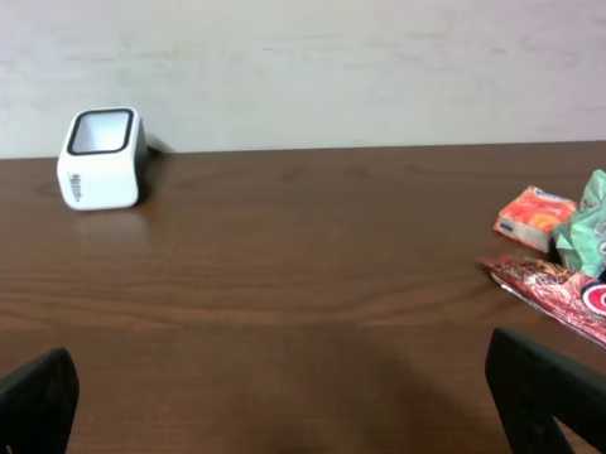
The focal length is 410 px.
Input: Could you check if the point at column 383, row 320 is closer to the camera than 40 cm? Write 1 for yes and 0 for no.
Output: 1
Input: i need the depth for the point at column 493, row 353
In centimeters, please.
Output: Roughly 10 cm.
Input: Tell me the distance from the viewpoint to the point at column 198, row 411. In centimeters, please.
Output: Roughly 26 cm.
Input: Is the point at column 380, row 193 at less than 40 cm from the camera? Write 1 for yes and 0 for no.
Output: 0
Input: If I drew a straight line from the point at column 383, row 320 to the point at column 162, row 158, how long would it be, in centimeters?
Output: Roughly 41 cm.
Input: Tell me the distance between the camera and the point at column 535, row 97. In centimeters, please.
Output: Roughly 58 cm.
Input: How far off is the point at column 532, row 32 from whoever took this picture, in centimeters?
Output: Roughly 53 cm.
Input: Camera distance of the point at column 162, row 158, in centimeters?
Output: Roughly 59 cm.
